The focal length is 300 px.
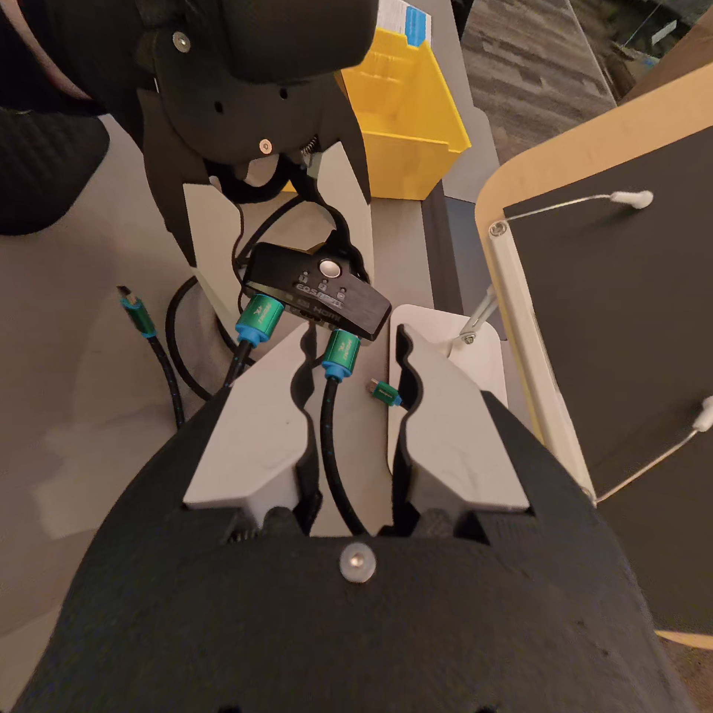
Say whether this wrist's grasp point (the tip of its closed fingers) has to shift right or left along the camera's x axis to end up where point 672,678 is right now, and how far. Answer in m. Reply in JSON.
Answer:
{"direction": "right", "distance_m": 0.045}

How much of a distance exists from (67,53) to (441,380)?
24.0 cm

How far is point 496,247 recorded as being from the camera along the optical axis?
227 mm

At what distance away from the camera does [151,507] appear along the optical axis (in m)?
0.06

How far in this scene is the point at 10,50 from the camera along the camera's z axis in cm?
16.2

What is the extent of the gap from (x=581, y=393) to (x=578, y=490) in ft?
0.54

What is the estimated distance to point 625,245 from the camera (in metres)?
0.20

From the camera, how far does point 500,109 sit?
6.534 ft

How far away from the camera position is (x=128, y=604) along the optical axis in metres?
0.05

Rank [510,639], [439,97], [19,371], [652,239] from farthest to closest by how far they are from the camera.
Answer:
[439,97] → [19,371] → [652,239] → [510,639]

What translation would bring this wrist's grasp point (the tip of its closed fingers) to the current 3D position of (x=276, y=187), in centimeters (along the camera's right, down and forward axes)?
(-5.5, -10.0, 5.1)

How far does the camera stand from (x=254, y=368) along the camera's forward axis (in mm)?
101

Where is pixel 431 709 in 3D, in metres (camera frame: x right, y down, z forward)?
(0.009, 0.043, 0.036)

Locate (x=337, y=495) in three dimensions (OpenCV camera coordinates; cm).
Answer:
(-0.8, 5.9, 12.8)

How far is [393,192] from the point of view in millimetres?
447

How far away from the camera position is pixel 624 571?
0.05 m

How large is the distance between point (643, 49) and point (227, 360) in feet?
16.59

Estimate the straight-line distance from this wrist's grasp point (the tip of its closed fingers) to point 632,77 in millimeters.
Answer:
4093

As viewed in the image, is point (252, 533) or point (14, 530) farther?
point (14, 530)

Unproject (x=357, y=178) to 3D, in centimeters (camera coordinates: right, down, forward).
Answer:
(0.1, -10.7, 18.1)

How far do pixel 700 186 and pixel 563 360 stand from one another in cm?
13.9

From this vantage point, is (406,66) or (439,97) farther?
(406,66)

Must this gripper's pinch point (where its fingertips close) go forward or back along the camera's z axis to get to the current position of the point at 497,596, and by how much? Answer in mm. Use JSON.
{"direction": "back", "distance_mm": 107}

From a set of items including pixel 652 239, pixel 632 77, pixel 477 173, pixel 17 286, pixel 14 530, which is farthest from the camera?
pixel 632 77

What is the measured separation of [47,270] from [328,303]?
12.21 inches

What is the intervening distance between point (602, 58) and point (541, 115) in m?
1.59

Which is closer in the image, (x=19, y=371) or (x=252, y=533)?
(x=252, y=533)
